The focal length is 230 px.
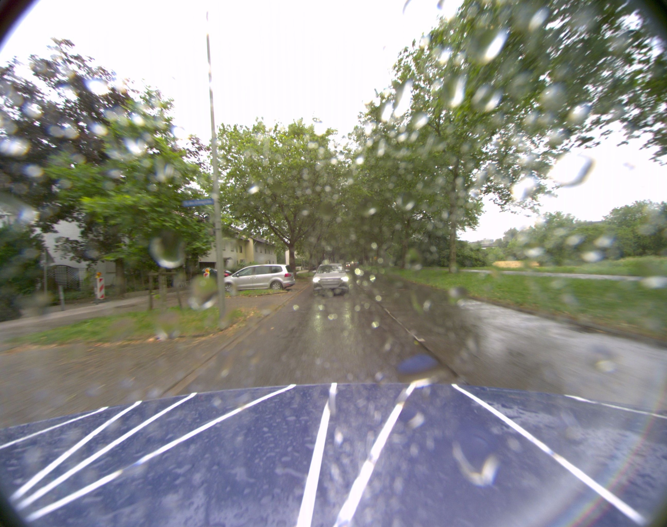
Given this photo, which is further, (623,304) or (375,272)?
(375,272)

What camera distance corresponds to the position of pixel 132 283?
1455cm

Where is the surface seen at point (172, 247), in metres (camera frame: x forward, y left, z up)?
(6.99, 4.86, 0.55)

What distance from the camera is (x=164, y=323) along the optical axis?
6.27 metres

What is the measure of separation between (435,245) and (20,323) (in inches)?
1807

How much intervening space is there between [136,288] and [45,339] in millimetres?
9752

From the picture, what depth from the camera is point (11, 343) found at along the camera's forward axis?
5707 millimetres

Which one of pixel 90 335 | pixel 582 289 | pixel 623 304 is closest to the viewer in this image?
pixel 90 335

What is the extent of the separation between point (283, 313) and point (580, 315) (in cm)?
828

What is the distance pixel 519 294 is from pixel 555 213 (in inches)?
2920

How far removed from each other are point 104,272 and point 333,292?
16448 mm

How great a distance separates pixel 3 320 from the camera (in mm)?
7860

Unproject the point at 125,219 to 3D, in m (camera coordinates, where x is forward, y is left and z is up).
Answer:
(5.16, 4.62, 1.03)

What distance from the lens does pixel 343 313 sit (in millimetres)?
8009

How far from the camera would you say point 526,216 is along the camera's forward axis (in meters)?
18.6

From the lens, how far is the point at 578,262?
3453 cm

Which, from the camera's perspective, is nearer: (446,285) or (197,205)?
(197,205)

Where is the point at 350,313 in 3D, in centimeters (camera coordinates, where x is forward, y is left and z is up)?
(804, -55, -162)

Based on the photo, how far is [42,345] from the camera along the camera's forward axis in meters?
5.23

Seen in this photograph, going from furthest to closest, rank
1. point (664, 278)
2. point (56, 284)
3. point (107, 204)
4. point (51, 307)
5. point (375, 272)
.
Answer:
point (375, 272) → point (56, 284) → point (51, 307) → point (664, 278) → point (107, 204)

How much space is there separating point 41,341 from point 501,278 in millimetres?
18849

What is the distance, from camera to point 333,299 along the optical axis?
444 inches

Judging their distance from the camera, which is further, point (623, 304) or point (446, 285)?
point (446, 285)
